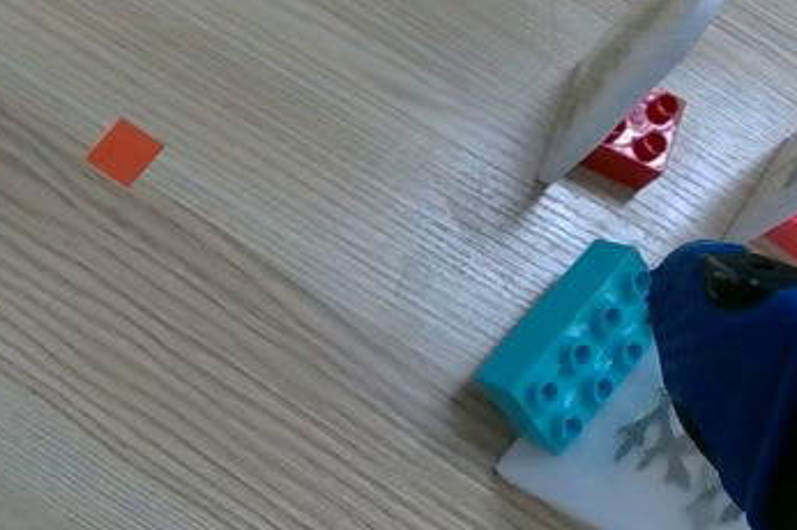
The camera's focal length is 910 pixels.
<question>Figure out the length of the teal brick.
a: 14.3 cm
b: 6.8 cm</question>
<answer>b: 6.8 cm</answer>
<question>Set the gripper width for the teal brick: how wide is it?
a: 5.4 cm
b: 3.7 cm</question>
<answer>b: 3.7 cm</answer>
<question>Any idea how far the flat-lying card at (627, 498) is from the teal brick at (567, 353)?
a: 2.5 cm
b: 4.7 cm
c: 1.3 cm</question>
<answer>b: 4.7 cm</answer>
